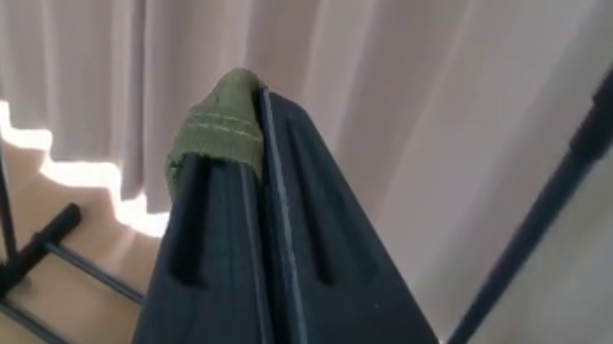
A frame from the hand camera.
1. how much behind point (x=344, y=44) is point (x=119, y=58)
A rough figure will do.
5 in
2. Given point (x=399, y=178) and point (x=110, y=224), return the one farther from the camera.
Point (x=110, y=224)
3. Depth estimate for point (x=67, y=261), please. A rough figure will do.
42 in
4. How far is point (x=61, y=320) from where the picture was taken? A rough figure will do.
39 in
5. the camera and point (x=39, y=226) less than 60 in apart?
Yes
